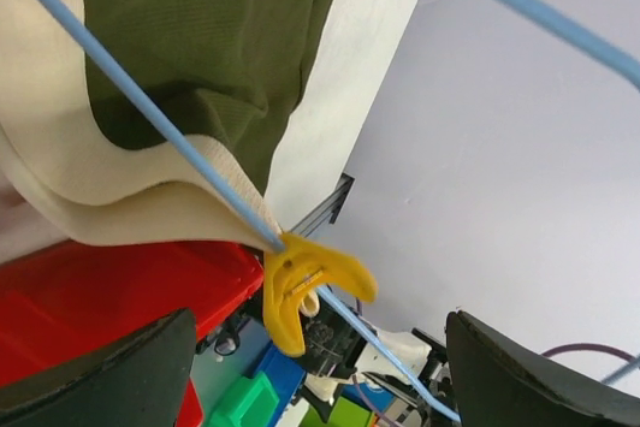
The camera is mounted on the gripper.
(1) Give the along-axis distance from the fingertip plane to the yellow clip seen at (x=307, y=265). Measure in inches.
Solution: 0.5in
